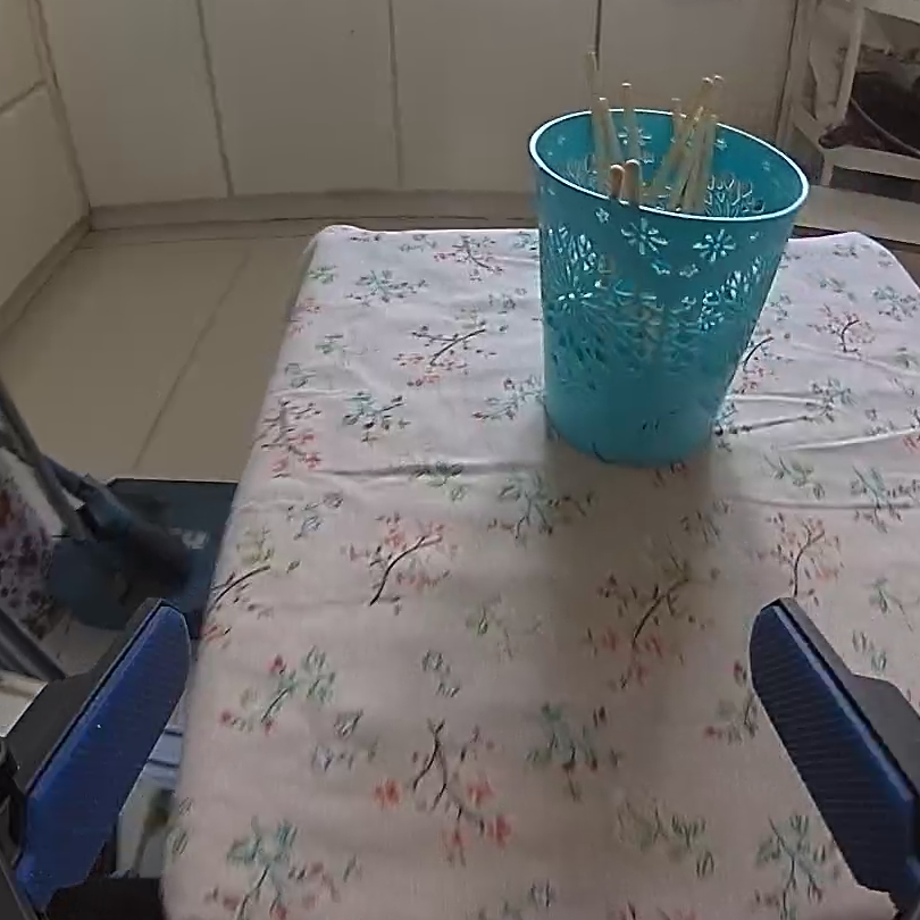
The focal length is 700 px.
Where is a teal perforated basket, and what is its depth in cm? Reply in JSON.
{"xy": [650, 298], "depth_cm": 29.2}
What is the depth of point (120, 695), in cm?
8.6
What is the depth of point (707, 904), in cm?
20.3
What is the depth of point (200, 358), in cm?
113.0
